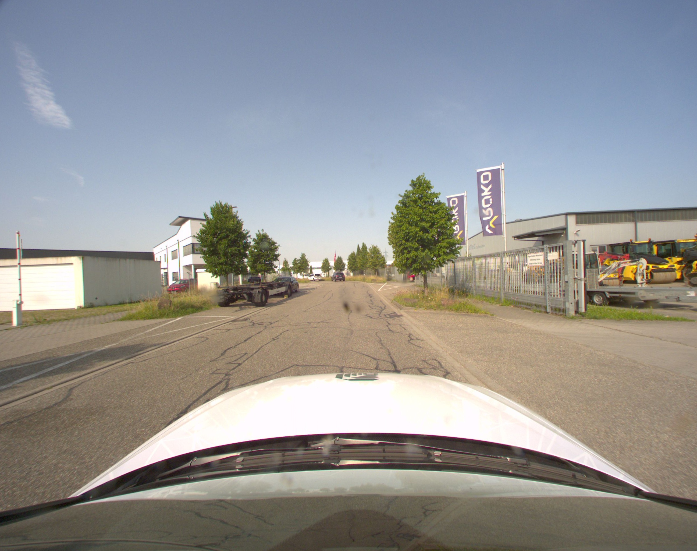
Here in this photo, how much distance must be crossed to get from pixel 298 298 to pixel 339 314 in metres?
9.06

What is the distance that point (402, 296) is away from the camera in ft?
41.9

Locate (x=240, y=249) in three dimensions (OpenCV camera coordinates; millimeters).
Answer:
(-7198, -1550, 16582)

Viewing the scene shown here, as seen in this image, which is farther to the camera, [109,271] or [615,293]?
[109,271]

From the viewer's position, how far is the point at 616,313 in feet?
23.4

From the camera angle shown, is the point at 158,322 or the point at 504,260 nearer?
the point at 158,322

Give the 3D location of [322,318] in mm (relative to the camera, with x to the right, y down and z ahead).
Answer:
(-1114, 1573, 9362)

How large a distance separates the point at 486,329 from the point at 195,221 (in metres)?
42.6

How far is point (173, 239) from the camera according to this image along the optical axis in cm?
4527

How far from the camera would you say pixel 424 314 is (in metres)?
9.17

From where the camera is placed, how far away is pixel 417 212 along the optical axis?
10.9 metres

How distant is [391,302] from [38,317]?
16666mm

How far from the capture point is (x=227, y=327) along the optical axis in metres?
8.69

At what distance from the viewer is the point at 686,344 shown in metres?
4.51

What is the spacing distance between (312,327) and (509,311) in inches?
256

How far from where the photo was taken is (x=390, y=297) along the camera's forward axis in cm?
1628

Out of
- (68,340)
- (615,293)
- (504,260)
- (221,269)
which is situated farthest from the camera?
(221,269)

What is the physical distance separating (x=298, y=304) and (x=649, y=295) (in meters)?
13.7

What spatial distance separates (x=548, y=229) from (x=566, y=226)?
2.25 metres

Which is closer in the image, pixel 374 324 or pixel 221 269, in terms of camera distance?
pixel 374 324

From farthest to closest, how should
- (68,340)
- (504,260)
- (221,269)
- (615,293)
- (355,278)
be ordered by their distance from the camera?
(355,278), (221,269), (504,260), (615,293), (68,340)

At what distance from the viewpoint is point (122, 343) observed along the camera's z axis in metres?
6.82

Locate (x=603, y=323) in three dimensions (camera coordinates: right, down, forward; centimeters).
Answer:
(599, 118, 626)
